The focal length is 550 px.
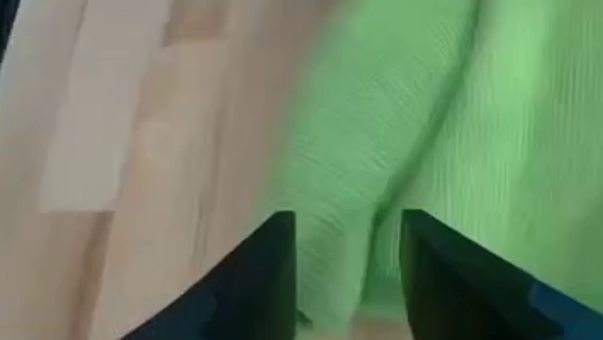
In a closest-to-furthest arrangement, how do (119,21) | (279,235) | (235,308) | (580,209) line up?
(235,308) → (279,235) → (580,209) → (119,21)

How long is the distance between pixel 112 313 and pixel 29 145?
0.310ft

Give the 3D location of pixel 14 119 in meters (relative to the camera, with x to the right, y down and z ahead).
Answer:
(-0.133, -0.023, 0.252)

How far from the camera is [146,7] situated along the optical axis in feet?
0.78

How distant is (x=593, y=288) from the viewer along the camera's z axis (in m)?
0.14

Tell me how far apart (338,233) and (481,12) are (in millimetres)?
77

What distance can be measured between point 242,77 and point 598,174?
0.12 metres

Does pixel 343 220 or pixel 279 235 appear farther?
pixel 343 220

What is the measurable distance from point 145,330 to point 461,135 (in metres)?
0.11

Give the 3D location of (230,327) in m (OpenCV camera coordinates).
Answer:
(-0.008, 0.018, 0.063)

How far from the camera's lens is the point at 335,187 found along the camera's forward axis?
0.493 ft

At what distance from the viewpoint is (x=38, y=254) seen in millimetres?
219

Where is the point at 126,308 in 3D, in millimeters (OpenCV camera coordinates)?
(-61, 48, 193)

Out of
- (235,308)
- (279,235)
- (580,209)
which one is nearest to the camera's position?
(235,308)

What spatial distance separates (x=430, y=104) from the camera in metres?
0.15

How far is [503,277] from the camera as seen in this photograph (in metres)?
0.07

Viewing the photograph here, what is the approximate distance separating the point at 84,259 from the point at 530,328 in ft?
0.60

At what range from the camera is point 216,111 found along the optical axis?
20.3 cm

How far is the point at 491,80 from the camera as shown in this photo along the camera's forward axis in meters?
0.15

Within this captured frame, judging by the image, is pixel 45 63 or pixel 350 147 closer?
pixel 350 147

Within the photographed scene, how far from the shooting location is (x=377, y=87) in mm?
155

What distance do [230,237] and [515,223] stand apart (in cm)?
9.0

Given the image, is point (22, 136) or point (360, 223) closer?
point (360, 223)
